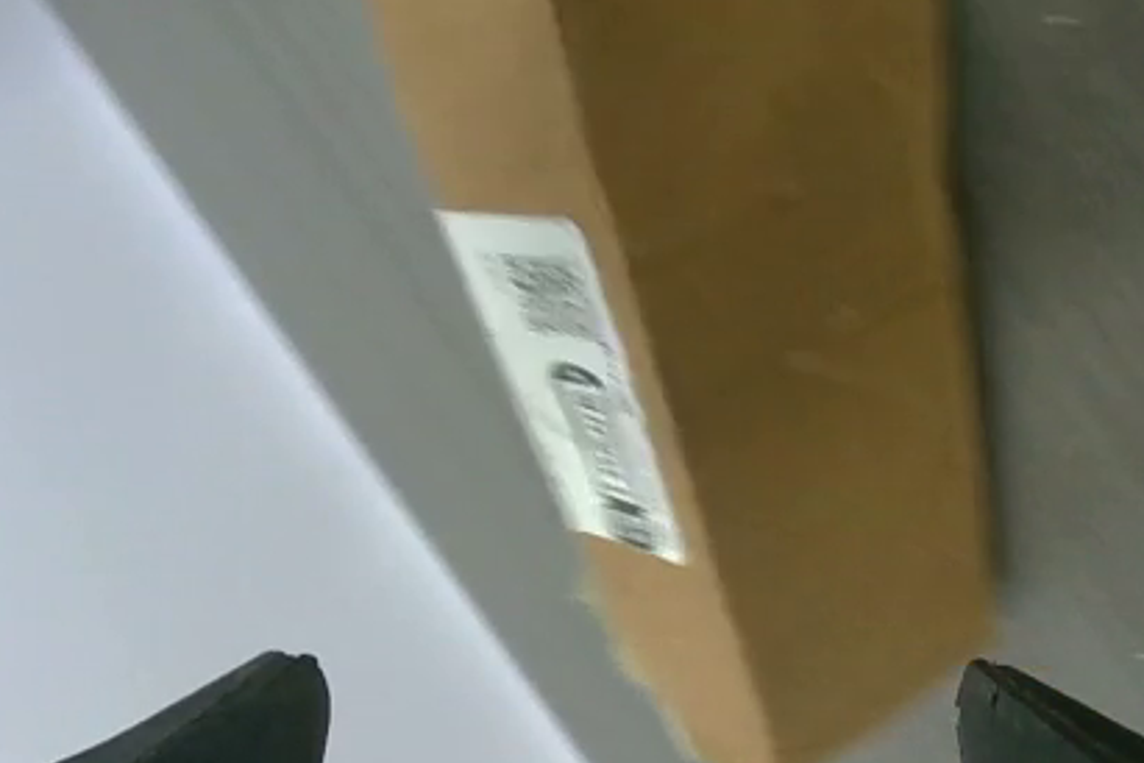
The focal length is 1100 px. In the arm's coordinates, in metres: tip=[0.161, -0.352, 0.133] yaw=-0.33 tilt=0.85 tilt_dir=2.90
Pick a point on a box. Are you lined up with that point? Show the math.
Box: pixel (672, 93)
Going straight down, the gripper lands at: (1135, 283)
Gap right in the image ≈ -0.057 m
Gap up in the image ≈ 0.037 m
Image right, in the arm's axes = (cos(yaw), sin(yaw)) = (cos(-0.33), sin(-0.33)) = (0.946, -0.324)
Image up, in the arm's axes = (-sin(yaw), cos(yaw)) = (0.324, 0.946)
Move = gap right × image right + gap up × image up = -0.057 × (0.946, -0.324) + 0.037 × (0.324, 0.946) = (-0.042, 0.053) m
Target = tip + move = (0.161, -0.352) + (-0.042, 0.053) = (0.119, -0.299) m
Distance to move = √((-0.042)² + 0.053²) = 0.068 m
Lined up (within 0.02 m)? 0.068 ≥ 0.02, so no
